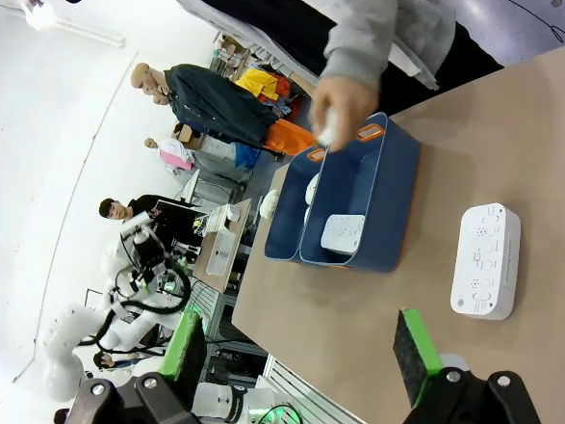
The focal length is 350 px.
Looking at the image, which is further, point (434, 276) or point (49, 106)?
point (49, 106)

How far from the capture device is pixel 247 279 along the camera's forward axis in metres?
1.199

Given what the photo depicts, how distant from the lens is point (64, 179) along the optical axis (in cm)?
435.1

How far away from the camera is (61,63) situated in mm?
4385

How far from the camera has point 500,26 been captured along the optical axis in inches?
64.72

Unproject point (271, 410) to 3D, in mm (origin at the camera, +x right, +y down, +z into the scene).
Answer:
(-35, 611, 961)

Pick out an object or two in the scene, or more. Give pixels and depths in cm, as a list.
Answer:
- loose clock (485,259): 35.6 cm
- basket (393,207): 55.1 cm

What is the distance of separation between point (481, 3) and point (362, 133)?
213.2 cm

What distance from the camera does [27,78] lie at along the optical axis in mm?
4005

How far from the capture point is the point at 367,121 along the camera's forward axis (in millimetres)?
634

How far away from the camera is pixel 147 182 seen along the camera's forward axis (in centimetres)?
530.5

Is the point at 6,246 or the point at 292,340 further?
the point at 6,246

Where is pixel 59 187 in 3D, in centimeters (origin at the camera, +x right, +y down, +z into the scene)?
(-319.2, -37.2, 428.2)

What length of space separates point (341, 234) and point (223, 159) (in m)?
5.169

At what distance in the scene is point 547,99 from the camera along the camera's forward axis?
0.366m

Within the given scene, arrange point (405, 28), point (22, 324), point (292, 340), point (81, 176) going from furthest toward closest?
1. point (81, 176)
2. point (22, 324)
3. point (292, 340)
4. point (405, 28)

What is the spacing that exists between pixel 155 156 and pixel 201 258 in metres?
3.332

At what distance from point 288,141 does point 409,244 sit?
1794mm
